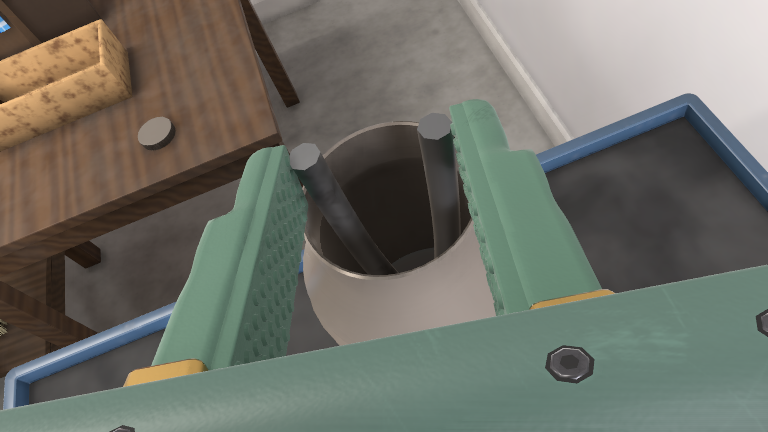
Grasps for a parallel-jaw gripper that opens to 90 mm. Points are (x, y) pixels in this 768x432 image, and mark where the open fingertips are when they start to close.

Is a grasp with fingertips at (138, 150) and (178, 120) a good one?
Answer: Yes

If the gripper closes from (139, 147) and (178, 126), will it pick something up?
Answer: Yes

